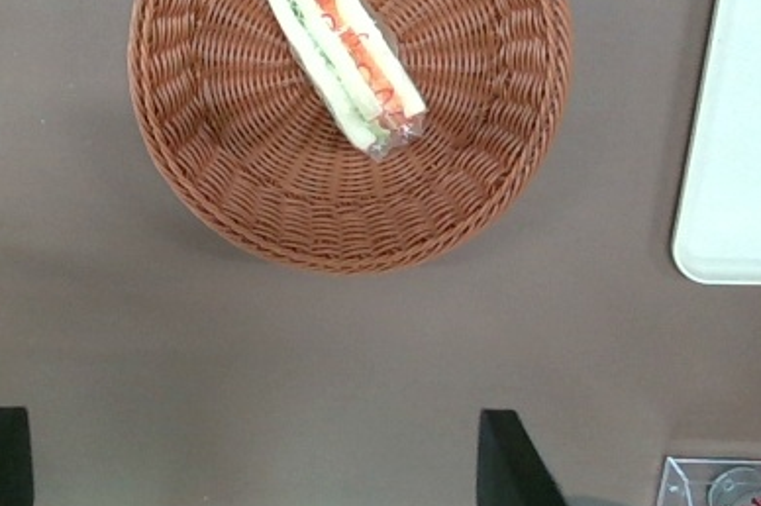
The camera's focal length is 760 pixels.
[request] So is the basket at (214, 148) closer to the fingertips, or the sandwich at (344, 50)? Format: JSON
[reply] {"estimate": "sandwich"}
